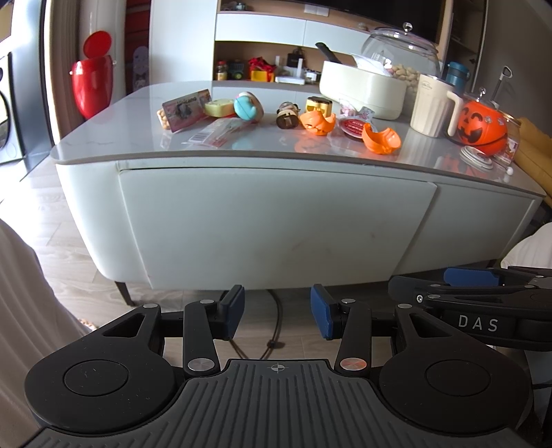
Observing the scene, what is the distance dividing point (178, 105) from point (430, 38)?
2154 millimetres

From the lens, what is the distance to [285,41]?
1.37 m

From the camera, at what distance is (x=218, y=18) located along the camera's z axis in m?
1.21

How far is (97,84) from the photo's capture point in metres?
1.03

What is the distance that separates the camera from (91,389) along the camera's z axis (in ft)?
0.13

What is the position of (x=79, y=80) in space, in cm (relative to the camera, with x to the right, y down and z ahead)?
(-109.8, -81.0, 94.5)

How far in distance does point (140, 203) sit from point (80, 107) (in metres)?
1.40

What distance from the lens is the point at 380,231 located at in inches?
14.88

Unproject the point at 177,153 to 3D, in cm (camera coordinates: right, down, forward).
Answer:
(-11.3, -8.3, 27.4)

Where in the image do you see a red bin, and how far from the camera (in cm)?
(92, 81), 99.1 cm

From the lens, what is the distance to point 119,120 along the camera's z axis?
36.7 cm

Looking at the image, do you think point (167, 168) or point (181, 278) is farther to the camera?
point (181, 278)

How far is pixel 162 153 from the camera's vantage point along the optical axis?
27.1 cm

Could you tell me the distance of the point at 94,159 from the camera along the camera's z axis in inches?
10.13

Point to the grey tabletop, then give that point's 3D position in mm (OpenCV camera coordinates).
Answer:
(113, 138), at (-232, -125, 300)

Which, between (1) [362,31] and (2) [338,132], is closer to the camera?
(2) [338,132]

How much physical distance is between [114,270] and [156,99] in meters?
0.38

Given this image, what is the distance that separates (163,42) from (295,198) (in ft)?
5.42

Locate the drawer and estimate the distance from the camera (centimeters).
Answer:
[276, 224], 36.2 centimeters

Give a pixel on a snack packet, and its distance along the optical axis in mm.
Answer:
[184, 109], 328 mm

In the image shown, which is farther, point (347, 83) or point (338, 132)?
point (347, 83)
